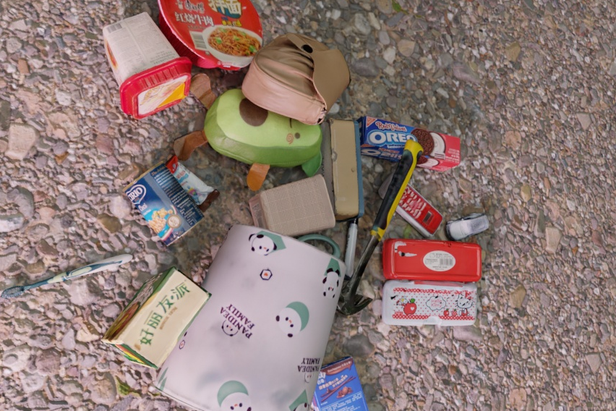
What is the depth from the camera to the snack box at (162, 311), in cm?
90.1
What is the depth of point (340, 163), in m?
1.102
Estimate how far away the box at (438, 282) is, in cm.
120.0
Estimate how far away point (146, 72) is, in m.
0.966
